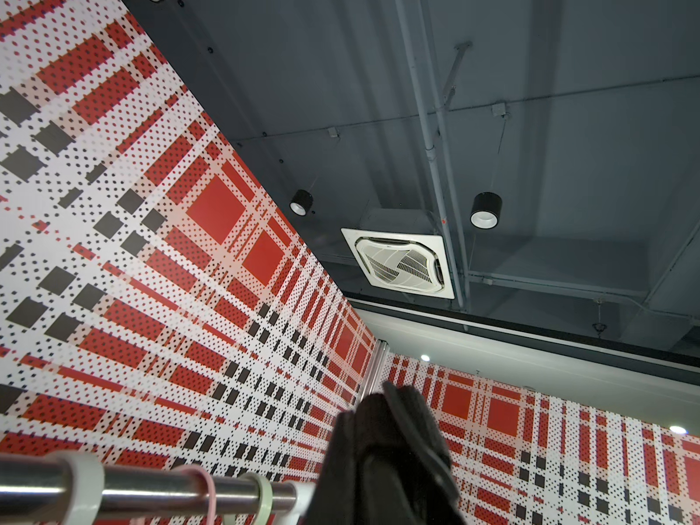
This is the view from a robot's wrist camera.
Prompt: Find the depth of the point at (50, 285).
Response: 29.2 centimeters or so.

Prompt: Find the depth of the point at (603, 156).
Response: 215.9 centimeters or so.

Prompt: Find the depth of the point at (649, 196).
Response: 225.2 centimeters or so.

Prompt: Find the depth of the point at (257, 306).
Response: 51.3 centimeters or so.

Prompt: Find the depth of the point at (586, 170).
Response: 229.6 centimeters or so.

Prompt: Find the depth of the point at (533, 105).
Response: 208.5 centimeters or so.

